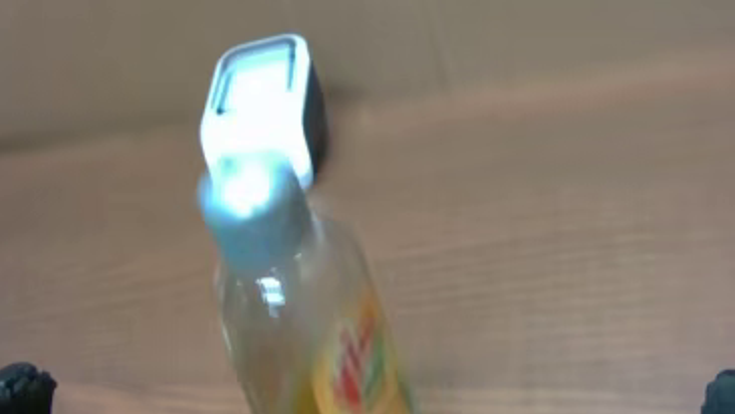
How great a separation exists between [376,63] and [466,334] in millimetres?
366

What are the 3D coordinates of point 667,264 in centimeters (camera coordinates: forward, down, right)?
(34.9, 3.1, 16.3)

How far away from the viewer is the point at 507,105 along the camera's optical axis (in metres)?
0.57

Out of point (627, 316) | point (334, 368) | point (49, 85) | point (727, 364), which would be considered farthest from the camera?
point (49, 85)

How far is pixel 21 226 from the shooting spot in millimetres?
647

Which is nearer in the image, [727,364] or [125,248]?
[727,364]

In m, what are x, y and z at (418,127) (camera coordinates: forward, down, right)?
(0.577, -0.071, 0.046)

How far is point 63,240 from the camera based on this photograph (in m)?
0.59

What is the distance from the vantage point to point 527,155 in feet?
1.59

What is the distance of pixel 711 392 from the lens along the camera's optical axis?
94mm

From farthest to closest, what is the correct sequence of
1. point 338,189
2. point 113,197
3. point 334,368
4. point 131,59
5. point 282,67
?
point 131,59 → point 113,197 → point 282,67 → point 338,189 → point 334,368

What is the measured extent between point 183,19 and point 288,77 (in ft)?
0.67

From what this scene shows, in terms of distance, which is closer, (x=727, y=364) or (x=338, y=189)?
(x=727, y=364)

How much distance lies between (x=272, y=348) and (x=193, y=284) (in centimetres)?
26.9

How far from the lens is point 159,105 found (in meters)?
0.76

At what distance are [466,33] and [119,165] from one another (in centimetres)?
39.5

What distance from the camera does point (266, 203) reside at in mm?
201

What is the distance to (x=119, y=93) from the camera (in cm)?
77.4

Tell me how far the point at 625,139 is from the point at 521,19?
172 mm

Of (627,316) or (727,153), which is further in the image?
(727,153)

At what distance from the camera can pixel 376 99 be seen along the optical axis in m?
0.66

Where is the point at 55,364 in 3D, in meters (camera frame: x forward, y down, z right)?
(0.437, 0.102, -0.202)

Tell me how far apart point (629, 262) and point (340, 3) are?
387 millimetres
